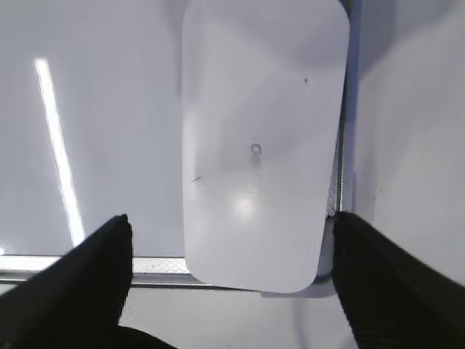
> For this frame, decide whether the end effector is aligned with the white eraser to within 40 millimeters. (Y/N)
Y
> Along the direction of approach, how far does the white eraser lie ahead of the tips (millimetres)?
31 millimeters
